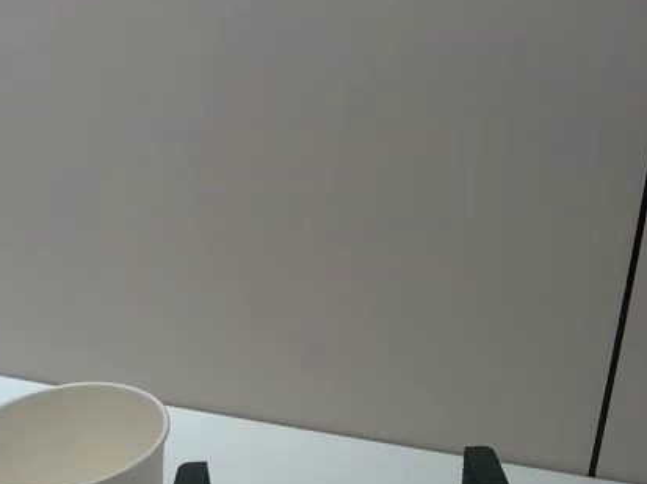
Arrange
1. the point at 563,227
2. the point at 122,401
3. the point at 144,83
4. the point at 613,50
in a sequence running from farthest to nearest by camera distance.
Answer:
the point at 144,83, the point at 563,227, the point at 613,50, the point at 122,401

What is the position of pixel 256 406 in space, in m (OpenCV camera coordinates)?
(-0.051, 0.125, 0.461)

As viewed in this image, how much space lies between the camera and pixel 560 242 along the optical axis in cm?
36.8

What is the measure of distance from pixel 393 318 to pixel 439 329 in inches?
1.21

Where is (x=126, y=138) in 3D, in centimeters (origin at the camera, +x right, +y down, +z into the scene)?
(-13.5, -7.0, 42.9)

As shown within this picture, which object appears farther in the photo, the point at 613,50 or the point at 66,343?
the point at 66,343

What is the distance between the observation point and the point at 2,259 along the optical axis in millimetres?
490

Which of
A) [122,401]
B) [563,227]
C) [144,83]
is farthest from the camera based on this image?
[144,83]

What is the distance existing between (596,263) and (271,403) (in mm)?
245

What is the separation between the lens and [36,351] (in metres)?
0.507

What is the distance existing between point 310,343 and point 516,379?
141 mm

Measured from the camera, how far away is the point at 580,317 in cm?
37.7

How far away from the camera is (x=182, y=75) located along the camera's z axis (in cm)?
40.5

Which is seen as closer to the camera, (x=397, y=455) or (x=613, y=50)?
(x=613, y=50)

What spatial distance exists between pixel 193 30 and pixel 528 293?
10.45 inches

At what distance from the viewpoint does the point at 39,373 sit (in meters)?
0.513

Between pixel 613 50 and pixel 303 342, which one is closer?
pixel 613 50

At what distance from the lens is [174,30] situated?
0.398 metres

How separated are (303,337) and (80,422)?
0.175 meters

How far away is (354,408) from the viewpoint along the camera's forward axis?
0.437 m

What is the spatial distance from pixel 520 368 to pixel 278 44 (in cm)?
25.5

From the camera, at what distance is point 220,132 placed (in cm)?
40.9

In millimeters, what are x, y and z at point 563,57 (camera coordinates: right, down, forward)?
(130, -99, 342)
